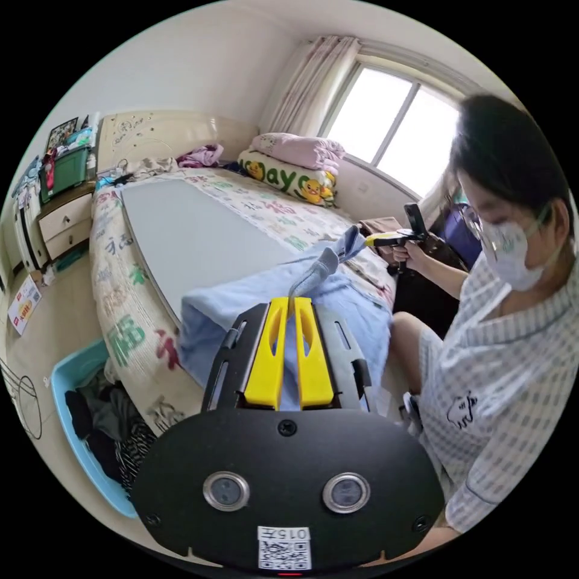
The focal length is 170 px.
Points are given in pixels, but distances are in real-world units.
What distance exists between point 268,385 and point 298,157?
155.0 centimetres

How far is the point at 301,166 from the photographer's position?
1.17 meters

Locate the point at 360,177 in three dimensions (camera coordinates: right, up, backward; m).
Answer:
(0.738, 1.265, -1.452)

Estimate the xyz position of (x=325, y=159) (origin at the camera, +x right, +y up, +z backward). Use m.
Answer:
(0.286, 1.138, -1.125)

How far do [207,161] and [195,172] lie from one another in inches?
11.56

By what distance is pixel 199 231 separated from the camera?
1.789 feet

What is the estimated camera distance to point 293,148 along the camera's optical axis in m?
1.06

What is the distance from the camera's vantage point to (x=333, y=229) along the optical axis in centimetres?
107.1

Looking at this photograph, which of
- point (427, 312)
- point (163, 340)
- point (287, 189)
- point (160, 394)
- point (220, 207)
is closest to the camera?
point (160, 394)

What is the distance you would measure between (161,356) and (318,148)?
4.947 feet

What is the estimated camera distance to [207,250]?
49.1 centimetres

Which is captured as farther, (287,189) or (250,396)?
(287,189)

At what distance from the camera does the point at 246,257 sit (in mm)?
534

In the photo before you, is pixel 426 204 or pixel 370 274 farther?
pixel 426 204

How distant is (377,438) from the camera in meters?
0.04

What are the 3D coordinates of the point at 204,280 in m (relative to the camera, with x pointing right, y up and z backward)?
(-0.229, 0.041, -0.410)

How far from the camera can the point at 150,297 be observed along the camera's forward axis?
331 mm

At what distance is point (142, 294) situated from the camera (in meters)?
0.33

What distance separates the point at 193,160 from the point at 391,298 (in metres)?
2.03

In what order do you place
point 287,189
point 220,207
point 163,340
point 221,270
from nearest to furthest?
point 163,340, point 221,270, point 220,207, point 287,189

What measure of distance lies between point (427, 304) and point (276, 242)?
4.049 feet

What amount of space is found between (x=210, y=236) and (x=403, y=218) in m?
1.78
